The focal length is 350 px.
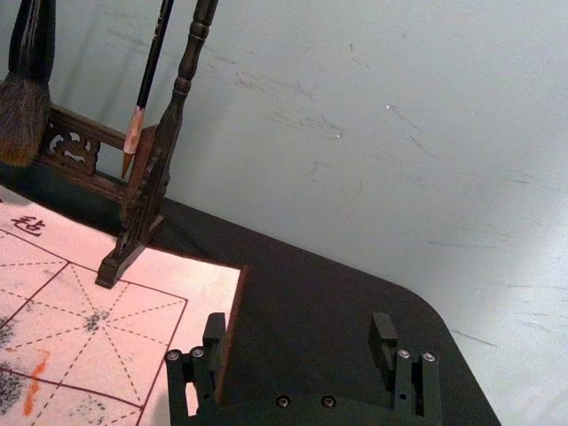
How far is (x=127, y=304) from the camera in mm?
270

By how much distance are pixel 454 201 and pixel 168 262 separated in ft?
1.122

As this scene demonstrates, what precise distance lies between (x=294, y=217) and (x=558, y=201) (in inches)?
12.84

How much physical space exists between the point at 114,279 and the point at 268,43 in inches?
10.77

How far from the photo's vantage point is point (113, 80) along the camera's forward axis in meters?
0.383

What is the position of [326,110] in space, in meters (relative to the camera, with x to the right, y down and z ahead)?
(0.050, -0.115, 0.391)

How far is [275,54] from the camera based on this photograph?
36.9cm

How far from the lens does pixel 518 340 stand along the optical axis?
1.679 feet

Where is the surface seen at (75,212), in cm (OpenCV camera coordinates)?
(-19.9, -0.1, 33.6)

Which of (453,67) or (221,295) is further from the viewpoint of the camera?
(453,67)

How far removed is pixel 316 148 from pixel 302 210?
0.261ft

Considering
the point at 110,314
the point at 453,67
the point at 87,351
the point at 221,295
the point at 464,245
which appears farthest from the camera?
the point at 464,245

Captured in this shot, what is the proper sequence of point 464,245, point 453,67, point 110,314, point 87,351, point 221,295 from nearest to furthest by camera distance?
point 87,351
point 110,314
point 221,295
point 453,67
point 464,245

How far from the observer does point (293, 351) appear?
29.8 cm

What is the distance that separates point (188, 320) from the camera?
278mm

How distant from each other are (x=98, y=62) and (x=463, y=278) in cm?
52.2

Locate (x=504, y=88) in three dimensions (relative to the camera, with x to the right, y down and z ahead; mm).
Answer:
(243, -136, 378)

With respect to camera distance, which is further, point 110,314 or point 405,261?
point 405,261

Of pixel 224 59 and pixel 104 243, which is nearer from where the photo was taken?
pixel 104 243

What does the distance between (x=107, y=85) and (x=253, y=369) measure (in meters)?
0.335

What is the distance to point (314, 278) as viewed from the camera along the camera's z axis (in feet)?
1.326

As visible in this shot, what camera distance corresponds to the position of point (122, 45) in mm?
369

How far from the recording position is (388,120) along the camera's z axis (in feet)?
1.291
